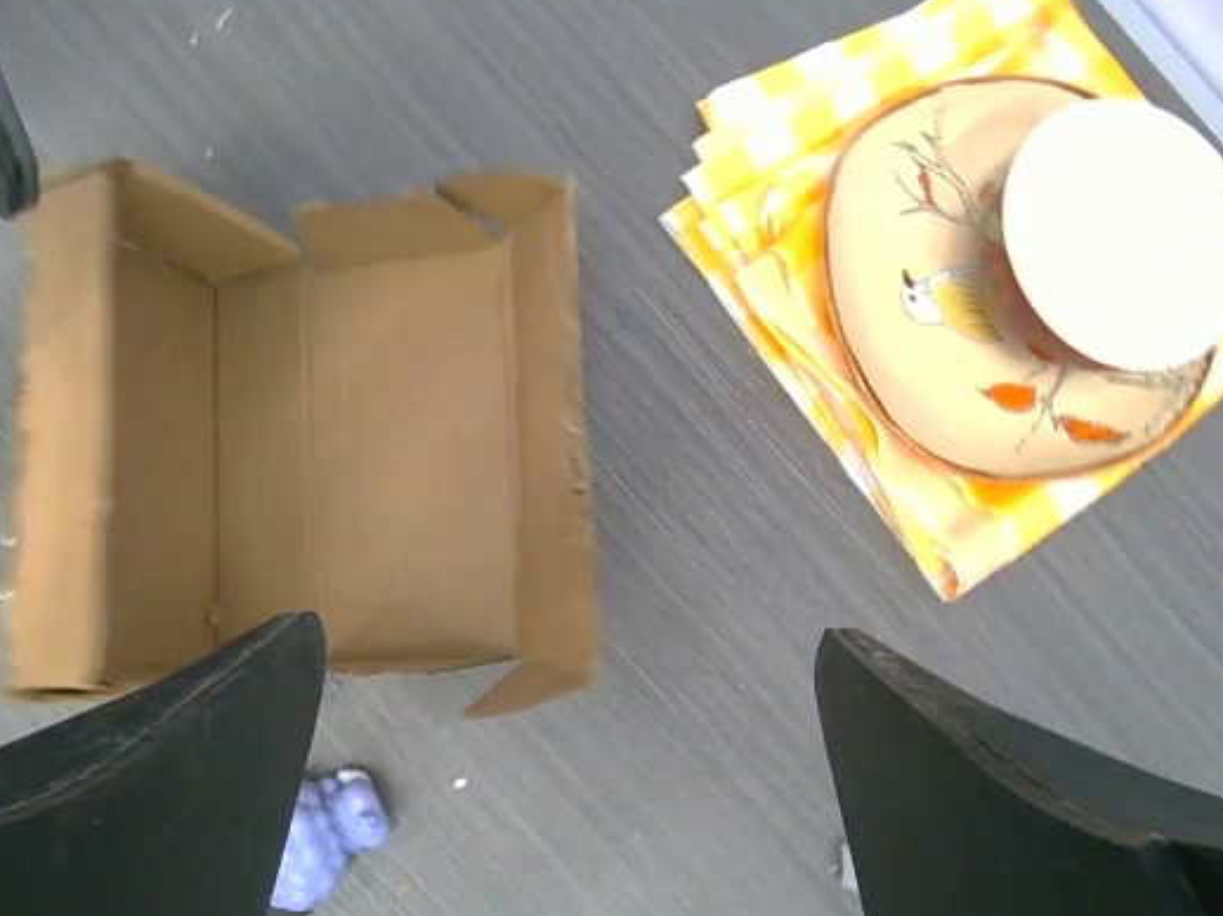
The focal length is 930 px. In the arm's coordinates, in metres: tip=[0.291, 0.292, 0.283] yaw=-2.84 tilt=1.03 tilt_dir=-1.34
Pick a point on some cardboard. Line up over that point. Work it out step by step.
Cardboard: pixel (329, 426)
Spot straight below the gripper: (505, 665)
Error right in the image ≈ -0.079 m
Error up in the image ≈ 0.102 m
Image right, in the arm's axes = (cos(yaw), sin(yaw)) = (cos(-2.84), sin(-2.84)) = (-0.955, -0.297)
Image up, in the arm's axes = (-sin(yaw), cos(yaw)) = (0.297, -0.955)
Move = error right × image right + error up × image up = -0.079 × (-0.955, -0.297) + 0.102 × (0.297, -0.955) = (0.106, -0.074) m
New position = tip + move = (0.291, 0.292) + (0.106, -0.074) = (0.397, 0.218) m
Length of the move = √(0.106² + (-0.074)²) = 0.129 m
Lined up before the move (within 0.02 m)? 0.129 ≥ 0.02, so no
